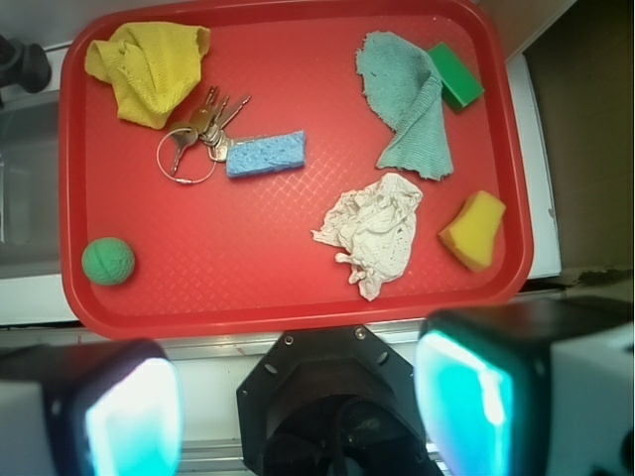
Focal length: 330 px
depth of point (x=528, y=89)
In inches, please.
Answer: The camera is separated from point (x=528, y=89) by 12.0 inches.
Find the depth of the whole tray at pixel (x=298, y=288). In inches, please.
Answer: From where the picture was taken, the whole tray at pixel (x=298, y=288) is about 11.1 inches away.
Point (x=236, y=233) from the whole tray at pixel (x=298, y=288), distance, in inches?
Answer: The distance of point (x=236, y=233) from the whole tray at pixel (x=298, y=288) is about 2.8 inches.
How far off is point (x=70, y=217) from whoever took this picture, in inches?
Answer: The depth of point (x=70, y=217) is 10.7 inches.
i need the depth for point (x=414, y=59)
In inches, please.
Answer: Relative to the camera, point (x=414, y=59) sits at a depth of 11.3 inches.
